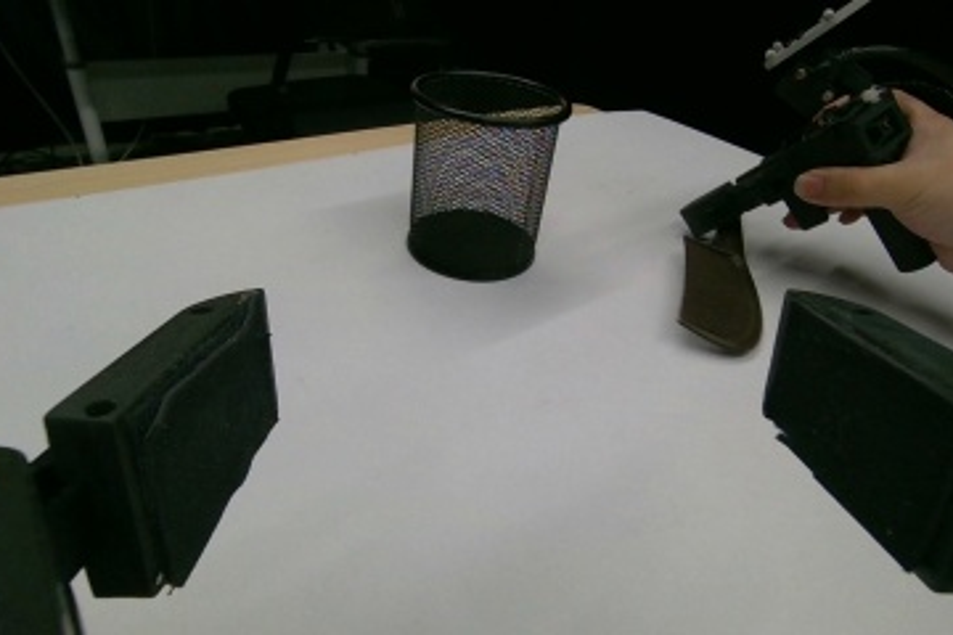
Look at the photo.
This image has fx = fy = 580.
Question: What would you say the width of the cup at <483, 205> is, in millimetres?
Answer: About 76 millimetres.

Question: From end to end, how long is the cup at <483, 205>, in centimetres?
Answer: About 12.7 centimetres.

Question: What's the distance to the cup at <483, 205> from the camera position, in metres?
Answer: About 0.316 metres.

